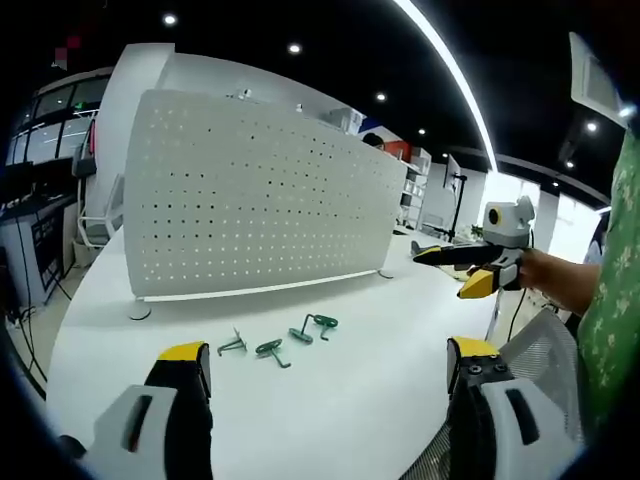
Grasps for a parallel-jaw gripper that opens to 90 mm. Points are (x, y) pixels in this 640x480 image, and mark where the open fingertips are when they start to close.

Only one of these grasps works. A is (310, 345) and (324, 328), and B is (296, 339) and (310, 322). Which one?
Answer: B

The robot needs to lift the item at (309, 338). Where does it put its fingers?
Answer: [[287, 332], [320, 329]]

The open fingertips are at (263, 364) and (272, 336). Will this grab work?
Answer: Yes

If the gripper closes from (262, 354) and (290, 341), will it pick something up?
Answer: No

